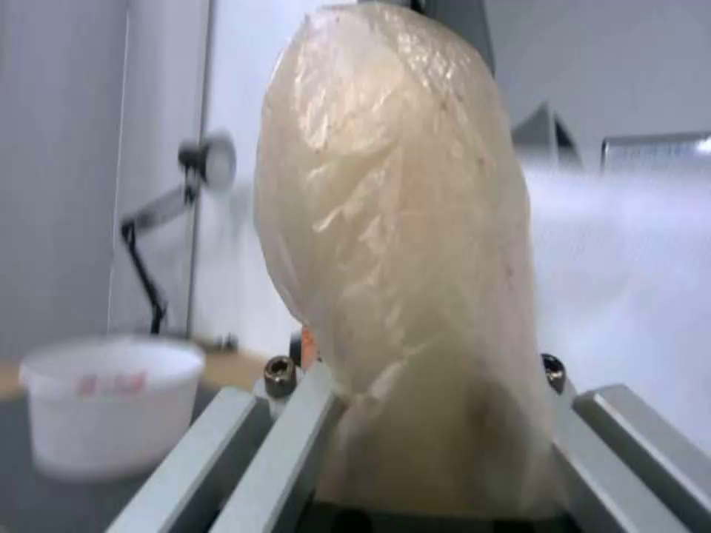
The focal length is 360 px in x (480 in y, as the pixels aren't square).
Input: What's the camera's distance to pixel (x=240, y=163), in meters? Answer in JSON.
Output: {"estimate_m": 1.077}
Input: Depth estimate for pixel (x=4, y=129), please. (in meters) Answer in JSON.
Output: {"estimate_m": 0.961}
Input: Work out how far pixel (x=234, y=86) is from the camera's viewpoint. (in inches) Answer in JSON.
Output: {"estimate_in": 42.9}
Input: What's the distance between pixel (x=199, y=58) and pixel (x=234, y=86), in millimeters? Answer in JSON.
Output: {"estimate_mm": 141}
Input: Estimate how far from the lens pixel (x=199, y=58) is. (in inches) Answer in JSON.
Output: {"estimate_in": 43.8}
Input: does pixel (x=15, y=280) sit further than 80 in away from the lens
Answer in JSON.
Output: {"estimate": false}
